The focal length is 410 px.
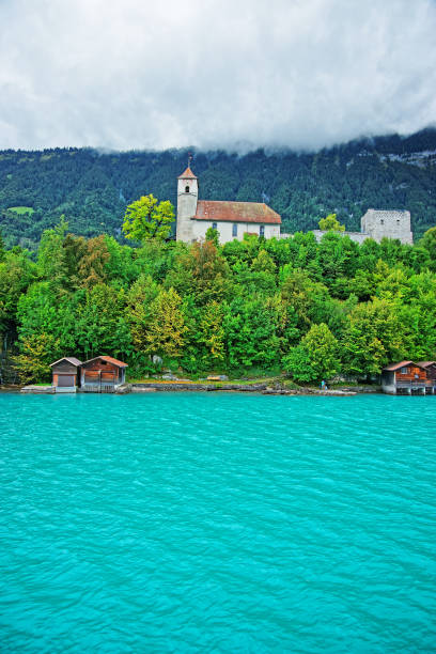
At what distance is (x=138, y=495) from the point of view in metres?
15.8

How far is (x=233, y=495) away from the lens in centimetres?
1590

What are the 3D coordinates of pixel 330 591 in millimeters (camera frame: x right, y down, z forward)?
(2843, 6669, 10289)

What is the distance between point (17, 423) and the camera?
2639 centimetres

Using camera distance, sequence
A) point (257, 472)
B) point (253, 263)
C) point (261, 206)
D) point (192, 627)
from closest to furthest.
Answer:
point (192, 627) → point (257, 472) → point (253, 263) → point (261, 206)

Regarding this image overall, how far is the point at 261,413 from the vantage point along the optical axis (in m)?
32.1

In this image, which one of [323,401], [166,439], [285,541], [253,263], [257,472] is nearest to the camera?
[285,541]

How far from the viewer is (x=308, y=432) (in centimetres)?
2595

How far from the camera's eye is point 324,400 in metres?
39.9

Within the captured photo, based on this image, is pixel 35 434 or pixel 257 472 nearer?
pixel 257 472

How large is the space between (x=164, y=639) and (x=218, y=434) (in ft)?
53.5

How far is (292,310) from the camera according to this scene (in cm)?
5003

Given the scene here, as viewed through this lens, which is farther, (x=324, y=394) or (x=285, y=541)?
(x=324, y=394)

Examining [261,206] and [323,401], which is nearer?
[323,401]

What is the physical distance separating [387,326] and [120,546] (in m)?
42.0

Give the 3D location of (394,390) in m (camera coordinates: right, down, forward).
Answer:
(19.46, 7.00, 44.91)

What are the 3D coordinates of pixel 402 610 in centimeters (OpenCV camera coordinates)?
(434, 669, 962)

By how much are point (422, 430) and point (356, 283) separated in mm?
38215

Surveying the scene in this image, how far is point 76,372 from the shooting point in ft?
133

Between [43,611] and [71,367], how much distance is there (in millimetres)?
32799

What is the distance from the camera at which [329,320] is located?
50500mm

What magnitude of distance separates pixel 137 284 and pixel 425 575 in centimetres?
4379

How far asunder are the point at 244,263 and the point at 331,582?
51.8m
